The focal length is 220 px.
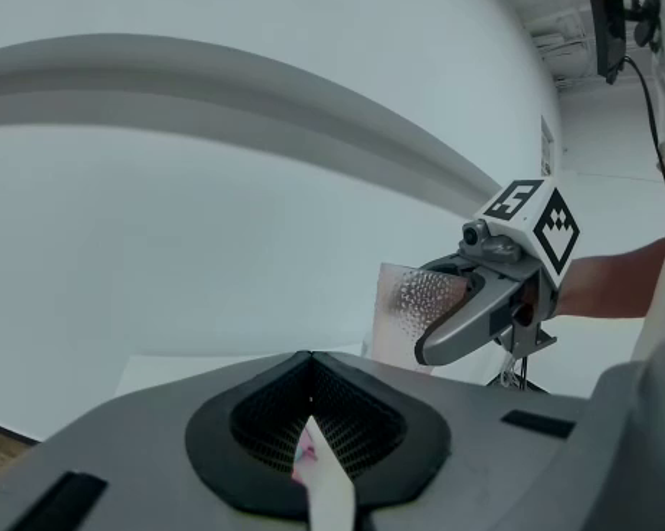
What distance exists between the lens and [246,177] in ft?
1.633

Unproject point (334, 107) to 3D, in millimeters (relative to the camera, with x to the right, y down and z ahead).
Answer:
(14, -422, 494)

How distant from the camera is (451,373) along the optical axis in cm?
132.5

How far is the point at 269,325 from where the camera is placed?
630mm

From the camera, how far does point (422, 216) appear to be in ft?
2.686

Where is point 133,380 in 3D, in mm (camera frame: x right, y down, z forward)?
(-449, 280, 353)

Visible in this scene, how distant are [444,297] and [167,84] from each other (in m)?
0.693

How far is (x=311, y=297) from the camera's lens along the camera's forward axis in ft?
2.206

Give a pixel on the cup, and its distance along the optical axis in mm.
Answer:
[412, 305], 165 mm

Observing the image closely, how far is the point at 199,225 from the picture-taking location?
1.552ft

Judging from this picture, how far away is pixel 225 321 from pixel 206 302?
7.8cm

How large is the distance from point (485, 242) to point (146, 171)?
65.0cm

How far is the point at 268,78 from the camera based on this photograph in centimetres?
37.9

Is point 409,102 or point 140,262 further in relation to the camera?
point 409,102

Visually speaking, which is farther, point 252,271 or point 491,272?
point 252,271

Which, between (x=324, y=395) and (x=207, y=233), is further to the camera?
(x=207, y=233)

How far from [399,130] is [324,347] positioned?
746 mm

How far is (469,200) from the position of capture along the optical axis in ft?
3.150
